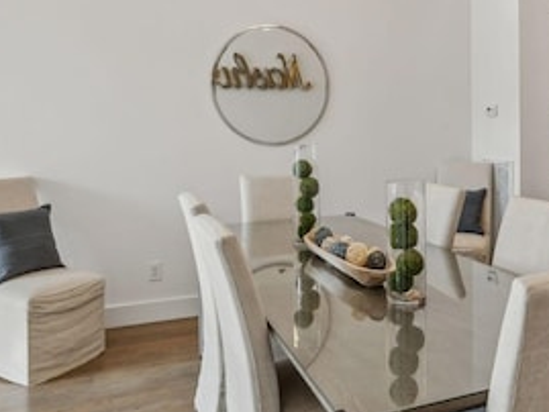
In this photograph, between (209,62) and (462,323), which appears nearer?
(462,323)

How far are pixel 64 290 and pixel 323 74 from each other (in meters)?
2.20

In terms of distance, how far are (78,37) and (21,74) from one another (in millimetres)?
399

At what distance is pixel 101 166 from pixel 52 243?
0.58 meters

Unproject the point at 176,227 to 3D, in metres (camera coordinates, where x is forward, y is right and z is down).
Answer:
(4.19, -0.63, 0.12)

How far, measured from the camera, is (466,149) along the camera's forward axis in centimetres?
469

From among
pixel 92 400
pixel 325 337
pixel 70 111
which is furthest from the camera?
pixel 70 111

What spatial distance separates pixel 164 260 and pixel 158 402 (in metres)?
1.29

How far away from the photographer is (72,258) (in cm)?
407

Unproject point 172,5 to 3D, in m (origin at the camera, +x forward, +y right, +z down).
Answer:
(3.98, -0.67, -1.38)

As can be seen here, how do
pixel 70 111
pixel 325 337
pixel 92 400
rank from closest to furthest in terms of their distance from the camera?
pixel 325 337 → pixel 92 400 → pixel 70 111

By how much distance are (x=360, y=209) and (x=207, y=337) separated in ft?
6.68

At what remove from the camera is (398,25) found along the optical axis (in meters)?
4.39

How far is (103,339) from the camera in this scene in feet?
12.1

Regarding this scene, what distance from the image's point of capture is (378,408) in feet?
4.02

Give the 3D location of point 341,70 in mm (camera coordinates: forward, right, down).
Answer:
(4305, 524, -1046)

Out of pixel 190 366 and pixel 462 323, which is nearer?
pixel 462 323

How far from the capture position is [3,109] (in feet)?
12.6

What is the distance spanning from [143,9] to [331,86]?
1404 mm

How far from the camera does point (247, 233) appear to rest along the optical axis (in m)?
3.15

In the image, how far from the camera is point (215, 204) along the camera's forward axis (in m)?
4.22

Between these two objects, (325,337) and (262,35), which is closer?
(325,337)

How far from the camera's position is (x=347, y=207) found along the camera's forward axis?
14.5 ft
